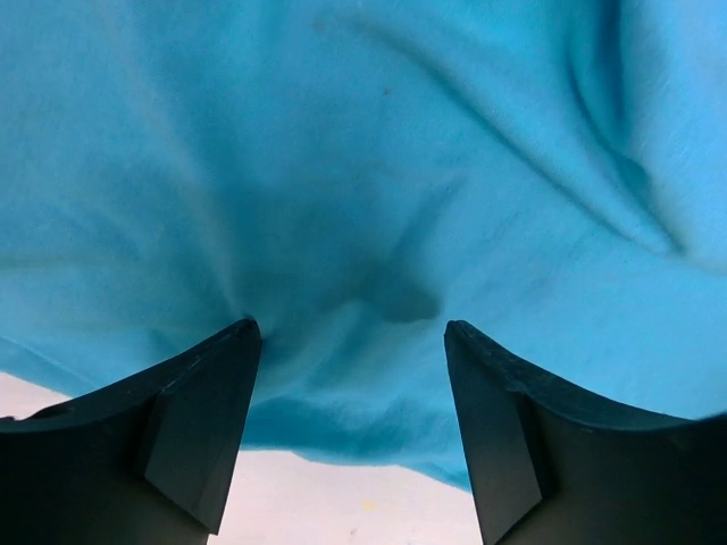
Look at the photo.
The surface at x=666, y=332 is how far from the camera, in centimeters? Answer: 18.0 centimeters.
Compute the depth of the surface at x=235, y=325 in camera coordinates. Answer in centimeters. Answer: 13.6 centimeters.
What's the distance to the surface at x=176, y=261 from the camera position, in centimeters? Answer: 13.5 centimeters.
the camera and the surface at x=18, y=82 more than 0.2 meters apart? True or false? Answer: False.
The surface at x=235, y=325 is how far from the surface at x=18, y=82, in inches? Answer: 3.2 inches.
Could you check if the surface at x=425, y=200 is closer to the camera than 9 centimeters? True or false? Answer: False.
